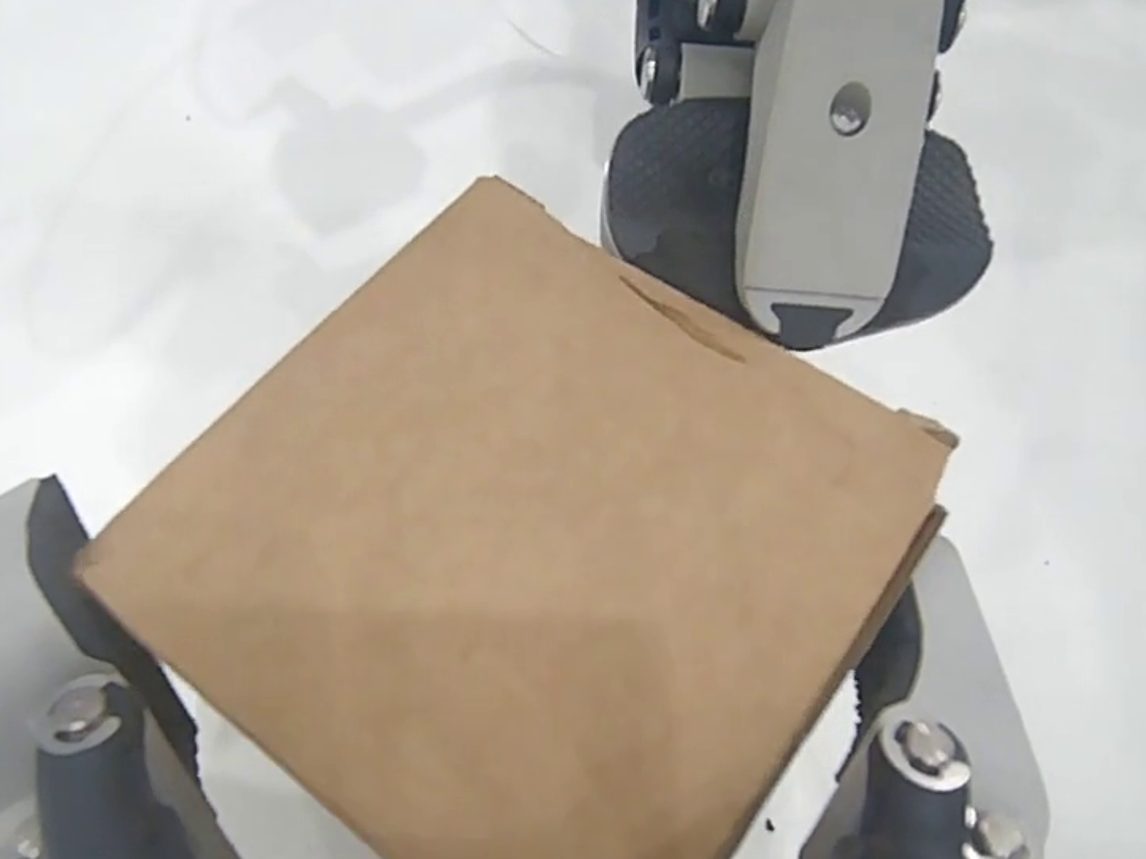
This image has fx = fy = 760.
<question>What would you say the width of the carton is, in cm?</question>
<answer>8.1 centimetres</answer>
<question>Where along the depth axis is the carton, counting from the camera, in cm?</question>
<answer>9.0 centimetres</answer>
